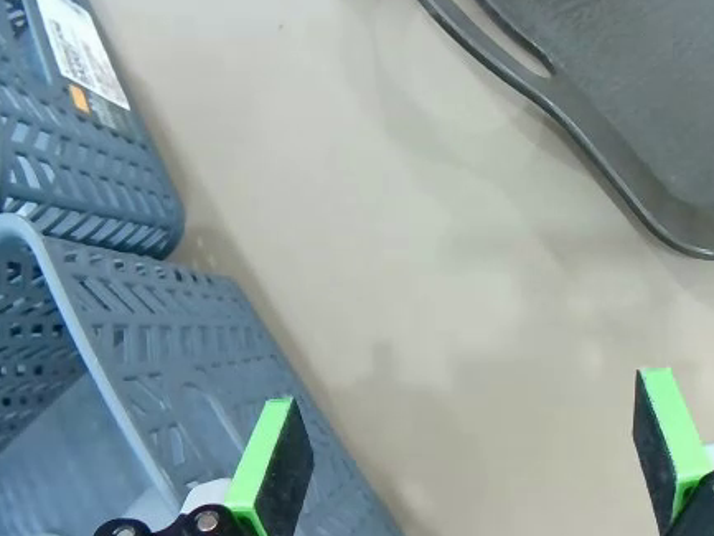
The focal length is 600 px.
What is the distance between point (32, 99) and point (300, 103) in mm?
123

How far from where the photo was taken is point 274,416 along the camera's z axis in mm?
133

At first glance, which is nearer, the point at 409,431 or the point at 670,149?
the point at 670,149

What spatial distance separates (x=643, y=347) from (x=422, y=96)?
0.142 metres

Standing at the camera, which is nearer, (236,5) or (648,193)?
(648,193)

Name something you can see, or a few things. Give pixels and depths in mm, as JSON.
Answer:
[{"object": "grey baskets", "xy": [79, 175], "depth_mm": 213}]

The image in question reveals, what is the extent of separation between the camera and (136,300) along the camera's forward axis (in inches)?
7.44

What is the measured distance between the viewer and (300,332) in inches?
10.55

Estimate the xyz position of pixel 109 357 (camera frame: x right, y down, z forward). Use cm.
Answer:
(-6.8, 2.5, 15.5)

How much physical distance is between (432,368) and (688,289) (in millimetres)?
111

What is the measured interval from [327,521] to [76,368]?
166 mm

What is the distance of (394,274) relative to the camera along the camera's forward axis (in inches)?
10.04

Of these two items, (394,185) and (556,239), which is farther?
(394,185)

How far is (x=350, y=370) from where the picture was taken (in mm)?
260

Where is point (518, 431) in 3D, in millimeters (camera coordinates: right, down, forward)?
(66, 68, 236)

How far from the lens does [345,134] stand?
10.42 inches

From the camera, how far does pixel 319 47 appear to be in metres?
0.271

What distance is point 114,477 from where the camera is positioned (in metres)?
0.293
